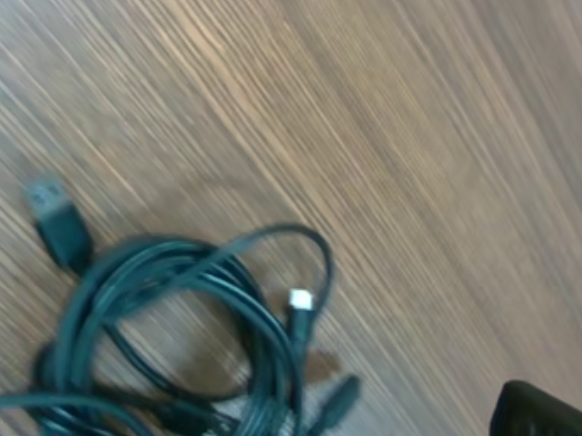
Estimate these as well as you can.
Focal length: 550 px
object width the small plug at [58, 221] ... 0.015 m
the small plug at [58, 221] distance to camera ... 0.182 m
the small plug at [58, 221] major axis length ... 0.033 m
